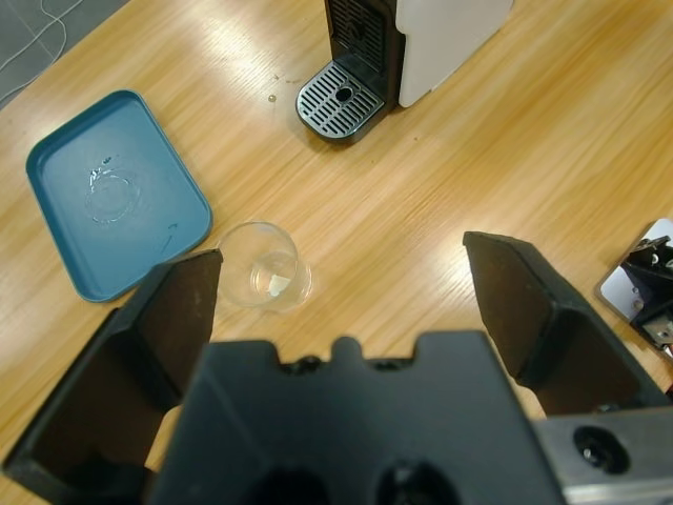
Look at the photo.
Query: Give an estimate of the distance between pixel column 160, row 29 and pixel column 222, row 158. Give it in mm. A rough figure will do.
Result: roughly 223 mm
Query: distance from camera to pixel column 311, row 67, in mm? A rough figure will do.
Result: roughly 384 mm
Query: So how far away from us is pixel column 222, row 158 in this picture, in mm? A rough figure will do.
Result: roughly 368 mm
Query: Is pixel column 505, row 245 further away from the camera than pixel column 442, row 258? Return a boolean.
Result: false
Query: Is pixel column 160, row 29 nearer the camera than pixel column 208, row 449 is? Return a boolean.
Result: false
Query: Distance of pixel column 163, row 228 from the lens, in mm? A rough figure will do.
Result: roughly 355 mm
